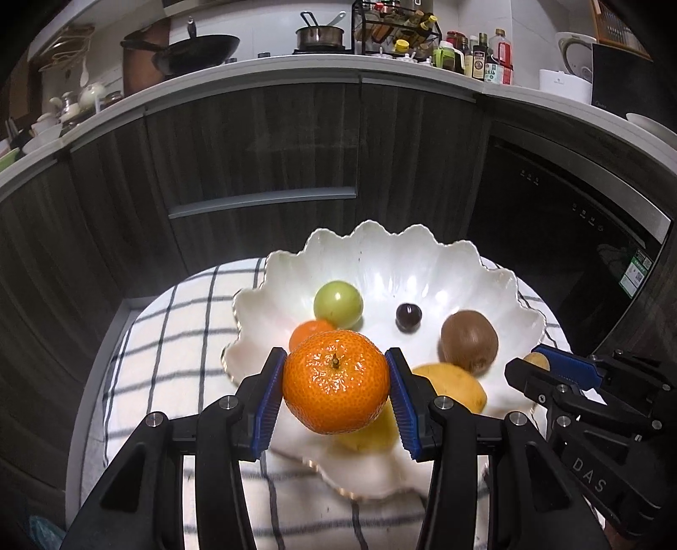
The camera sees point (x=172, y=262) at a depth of 792 mm.
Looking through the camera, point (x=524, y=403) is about 162 mm away.
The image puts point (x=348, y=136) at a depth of 619 mm.
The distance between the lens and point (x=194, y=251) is 782 mm.
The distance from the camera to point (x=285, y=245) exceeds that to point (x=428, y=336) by 558 mm.
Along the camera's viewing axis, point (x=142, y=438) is 51 mm out.
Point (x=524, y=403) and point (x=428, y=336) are 127 mm apart.
